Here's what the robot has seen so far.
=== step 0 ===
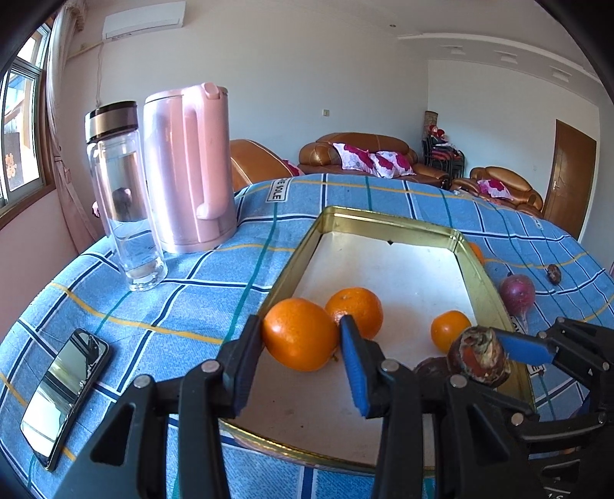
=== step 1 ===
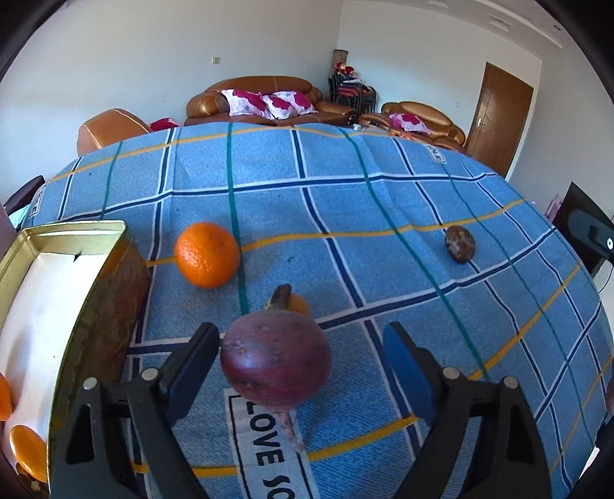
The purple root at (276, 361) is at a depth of 8.7 cm.
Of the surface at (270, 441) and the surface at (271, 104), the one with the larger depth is the surface at (271, 104).
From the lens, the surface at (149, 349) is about 12.2 cm away.
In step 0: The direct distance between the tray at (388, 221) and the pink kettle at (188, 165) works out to 26.9 cm.
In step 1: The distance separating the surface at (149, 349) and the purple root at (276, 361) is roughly 9.7 cm.
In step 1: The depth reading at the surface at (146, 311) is 14.1 cm.
